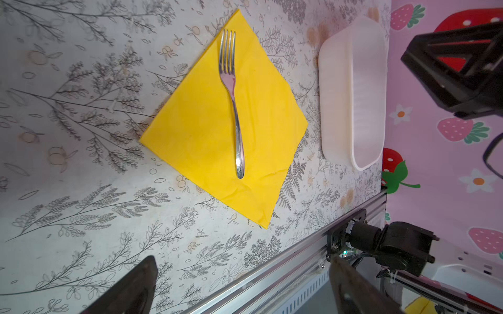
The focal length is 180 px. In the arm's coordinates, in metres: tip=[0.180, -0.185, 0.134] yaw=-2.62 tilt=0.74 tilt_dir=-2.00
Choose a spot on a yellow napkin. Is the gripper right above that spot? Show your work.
Yellow napkin: at (189, 135)
Spot straight below the gripper: (174, 207)
Offset right in the image ≈ 0.016 m
Offset up in the image ≈ 0.074 m
Image right, in the arm's axes = (cos(yaw), sin(yaw)) = (cos(-2.62), sin(-2.62)) = (-0.867, -0.498)
Image up, in the arm's axes = (-sin(yaw), cos(yaw)) = (0.498, -0.867)
Move = offset right · image right + offset up · image up = 0.016 · (-0.867, -0.498) + 0.074 · (0.498, -0.867) = (0.023, -0.072) m
Target = tip + move = (0.180, -0.185) + (0.023, -0.072) = (0.203, -0.257) m
Distance to move = √(0.023² + (-0.072)²) = 0.076 m
Lined up (within 0.02 m)? 0.076 ≥ 0.02, so no
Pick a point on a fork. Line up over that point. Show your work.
Fork: at (228, 47)
Spot straight below the gripper: (174, 207)
Offset right in the image ≈ 0.064 m
Offset up in the image ≈ 0.176 m
Image right, in the arm's axes = (cos(yaw), sin(yaw)) = (cos(-2.62), sin(-2.62)) = (-0.867, -0.498)
Image up, in the arm's axes = (-sin(yaw), cos(yaw)) = (0.498, -0.867)
Move = offset right · image right + offset up · image up = 0.064 · (-0.867, -0.498) + 0.176 · (0.498, -0.867) = (0.032, -0.184) m
Target = tip + move = (0.180, -0.185) + (0.032, -0.184) = (0.212, -0.369) m
Distance to move = √(0.032² + (-0.184)²) = 0.187 m
Lined up already (within 0.02 m)? 0.187 ≥ 0.02, so no
